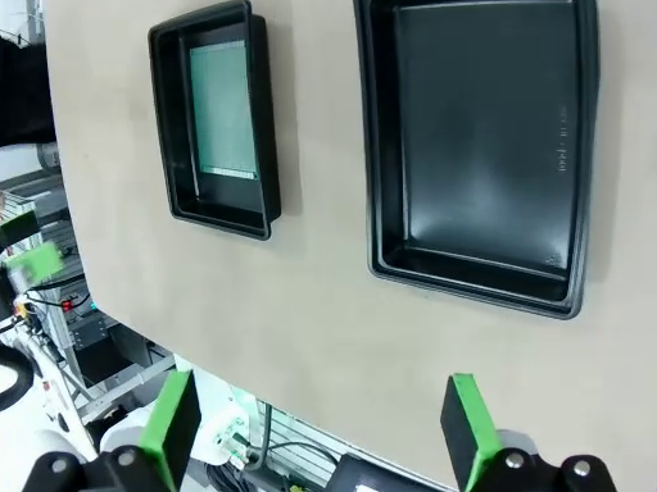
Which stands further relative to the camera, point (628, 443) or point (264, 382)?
point (264, 382)

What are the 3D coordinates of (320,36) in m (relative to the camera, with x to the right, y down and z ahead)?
(-0.005, -0.151, 0.308)

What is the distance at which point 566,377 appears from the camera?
0.276 m

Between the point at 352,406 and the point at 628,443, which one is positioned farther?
the point at 352,406

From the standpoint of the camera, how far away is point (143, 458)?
0.093 m

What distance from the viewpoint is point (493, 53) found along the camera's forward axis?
241mm

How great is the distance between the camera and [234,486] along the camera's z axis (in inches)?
34.72

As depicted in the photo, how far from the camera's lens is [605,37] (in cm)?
20.0

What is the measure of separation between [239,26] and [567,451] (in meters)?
0.424

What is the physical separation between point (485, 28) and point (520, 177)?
91 mm

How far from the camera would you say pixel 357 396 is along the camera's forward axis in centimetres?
40.5

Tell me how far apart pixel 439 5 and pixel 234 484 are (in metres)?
0.949

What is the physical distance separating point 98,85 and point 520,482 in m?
0.600

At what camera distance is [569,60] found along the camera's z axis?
0.709 feet

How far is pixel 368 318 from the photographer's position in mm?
367

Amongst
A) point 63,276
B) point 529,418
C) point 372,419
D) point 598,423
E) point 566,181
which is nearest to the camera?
point 566,181

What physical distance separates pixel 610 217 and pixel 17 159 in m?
2.849

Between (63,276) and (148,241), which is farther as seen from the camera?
(63,276)

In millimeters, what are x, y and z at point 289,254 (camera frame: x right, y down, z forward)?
(-34, 7, 398)

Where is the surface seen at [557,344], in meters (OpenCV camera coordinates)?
(0.152, 0.064, 0.275)

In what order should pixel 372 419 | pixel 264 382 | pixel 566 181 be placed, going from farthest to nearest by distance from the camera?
pixel 264 382, pixel 372 419, pixel 566 181

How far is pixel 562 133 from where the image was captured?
23.3cm

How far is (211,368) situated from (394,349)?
0.920 ft
